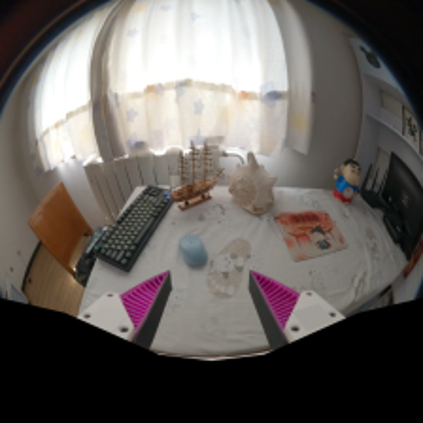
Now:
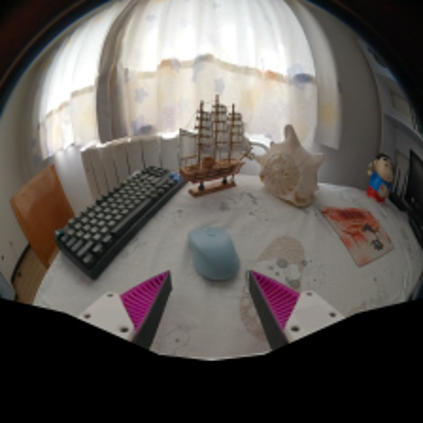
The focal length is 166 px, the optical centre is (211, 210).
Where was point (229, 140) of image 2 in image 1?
[203, 170]
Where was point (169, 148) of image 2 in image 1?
[160, 163]
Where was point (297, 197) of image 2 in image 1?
[255, 207]
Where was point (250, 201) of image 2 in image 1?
[220, 212]
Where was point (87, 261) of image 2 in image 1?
[124, 262]
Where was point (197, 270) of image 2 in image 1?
[184, 261]
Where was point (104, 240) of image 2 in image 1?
[131, 249]
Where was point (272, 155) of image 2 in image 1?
[237, 176]
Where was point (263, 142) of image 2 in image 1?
[238, 153]
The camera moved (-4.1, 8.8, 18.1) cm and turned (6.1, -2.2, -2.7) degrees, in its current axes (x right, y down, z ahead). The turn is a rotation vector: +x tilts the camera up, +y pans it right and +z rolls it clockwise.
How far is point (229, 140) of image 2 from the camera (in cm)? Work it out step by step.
Match in image 1: (203, 170)
Lens distortion: too large to triangulate
Depth by eye ≈ 36.3 cm
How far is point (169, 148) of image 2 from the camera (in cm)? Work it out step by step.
Match in image 1: (160, 163)
Lens distortion: too large to triangulate
Depth by eye ≈ 62.6 cm
